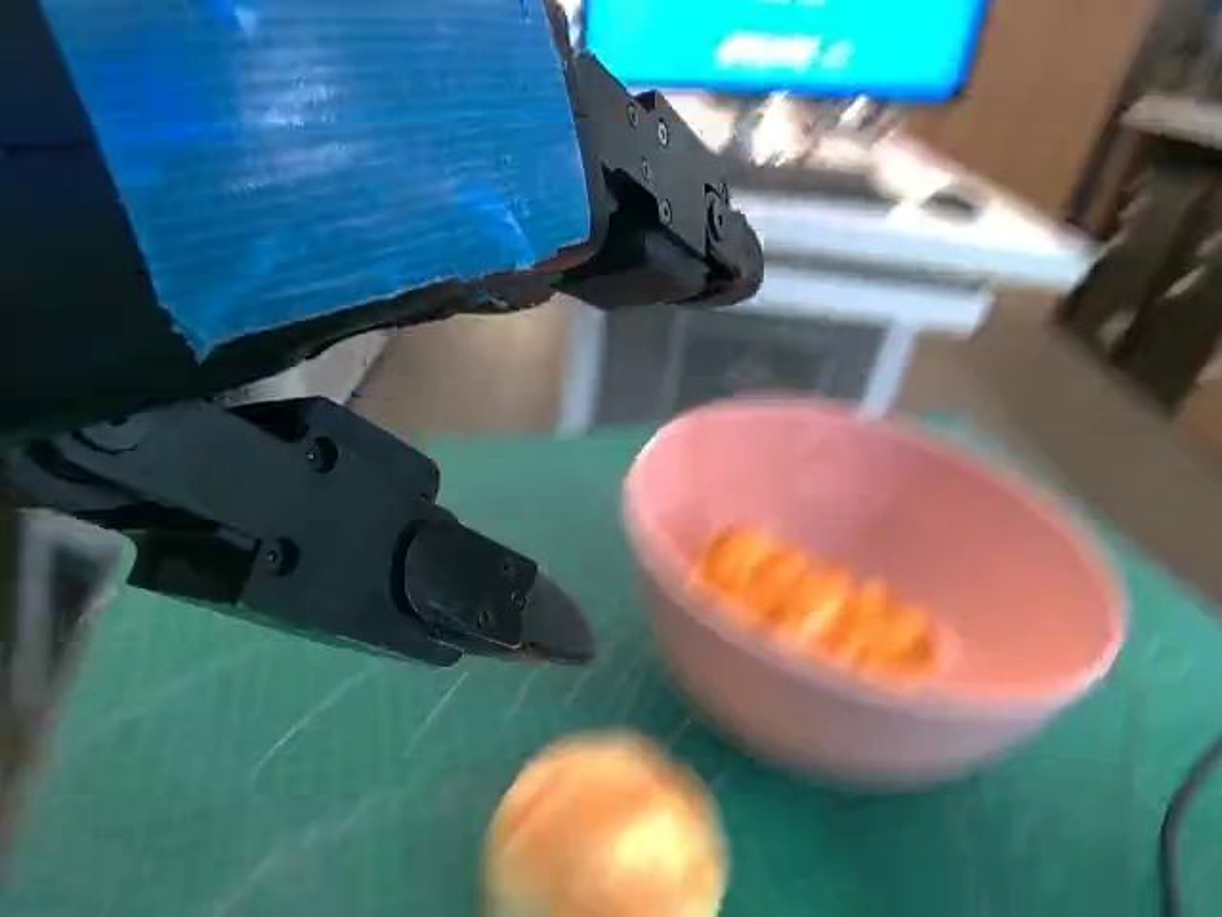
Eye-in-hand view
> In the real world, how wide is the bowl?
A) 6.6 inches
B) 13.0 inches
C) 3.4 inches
A)
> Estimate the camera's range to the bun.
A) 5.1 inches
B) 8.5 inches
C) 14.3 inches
B)
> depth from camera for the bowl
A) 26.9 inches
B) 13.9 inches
B)
